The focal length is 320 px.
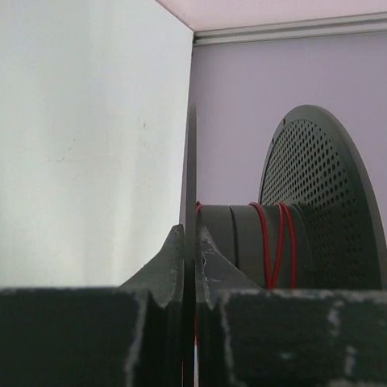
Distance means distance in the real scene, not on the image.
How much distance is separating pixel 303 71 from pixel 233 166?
27.5 centimetres

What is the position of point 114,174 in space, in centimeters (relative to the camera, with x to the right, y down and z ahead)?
(-14.2, -3.4, 57.0)

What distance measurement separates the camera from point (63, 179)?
46.7cm

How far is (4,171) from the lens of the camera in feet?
1.261

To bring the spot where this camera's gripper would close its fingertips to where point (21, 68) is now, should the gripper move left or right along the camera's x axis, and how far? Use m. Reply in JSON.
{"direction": "left", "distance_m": 0.211}

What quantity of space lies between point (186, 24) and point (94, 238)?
532mm

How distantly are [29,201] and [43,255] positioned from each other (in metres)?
0.085

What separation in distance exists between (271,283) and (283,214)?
4.1cm

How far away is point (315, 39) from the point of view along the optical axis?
2.306 feet

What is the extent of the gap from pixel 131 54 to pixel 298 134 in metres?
0.469

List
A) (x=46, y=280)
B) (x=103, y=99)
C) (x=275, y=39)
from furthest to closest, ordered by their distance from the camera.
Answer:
(x=275, y=39) > (x=103, y=99) > (x=46, y=280)

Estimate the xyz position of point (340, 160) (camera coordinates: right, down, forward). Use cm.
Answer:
(6.8, -1.5, 14.5)

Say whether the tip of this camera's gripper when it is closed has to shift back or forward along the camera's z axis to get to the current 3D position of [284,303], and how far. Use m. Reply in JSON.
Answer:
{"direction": "back", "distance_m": 0.115}

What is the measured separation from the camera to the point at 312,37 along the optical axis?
70.4 centimetres

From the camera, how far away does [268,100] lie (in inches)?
29.98

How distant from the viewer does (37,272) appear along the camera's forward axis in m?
0.447

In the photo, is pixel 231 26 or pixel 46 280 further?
pixel 231 26

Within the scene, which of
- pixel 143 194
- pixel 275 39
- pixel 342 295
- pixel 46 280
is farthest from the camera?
pixel 275 39

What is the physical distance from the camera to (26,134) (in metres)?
0.405

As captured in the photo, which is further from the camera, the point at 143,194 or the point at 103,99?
the point at 143,194

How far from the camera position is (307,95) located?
0.721 m

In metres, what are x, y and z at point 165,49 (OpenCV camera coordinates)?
(-0.060, -0.302, 0.661)

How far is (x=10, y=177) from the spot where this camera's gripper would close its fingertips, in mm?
336

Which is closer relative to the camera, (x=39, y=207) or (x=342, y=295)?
(x=342, y=295)

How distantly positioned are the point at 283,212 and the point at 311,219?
0.065 ft

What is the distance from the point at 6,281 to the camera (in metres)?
0.406

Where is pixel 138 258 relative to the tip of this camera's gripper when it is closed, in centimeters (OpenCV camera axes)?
(-11.7, 12.0, 52.3)
